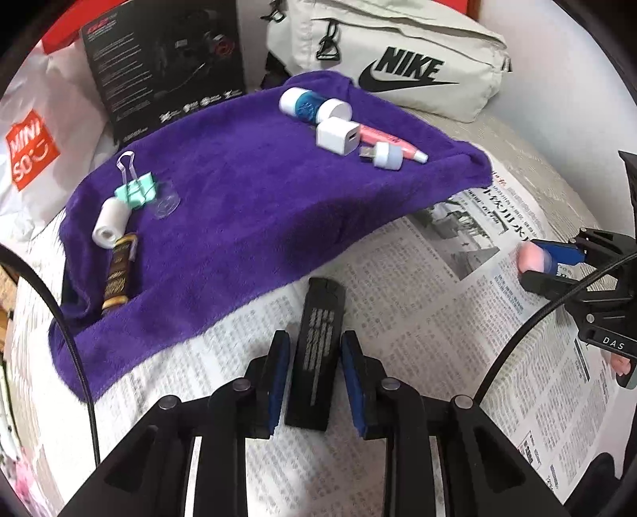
What's the distance from my viewpoint to the small white USB plug @ [384, 155]? (in mm) Format: JSON

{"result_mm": 171}

How far is the purple towel @ [247, 214] from me, looking through this camera? (in mm) Format: JSON

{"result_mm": 163}

Depth ordering question: the white roll @ [109, 222] in front of the green binder clip @ [137, 191] relative to the camera? Format: JSON

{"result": true}

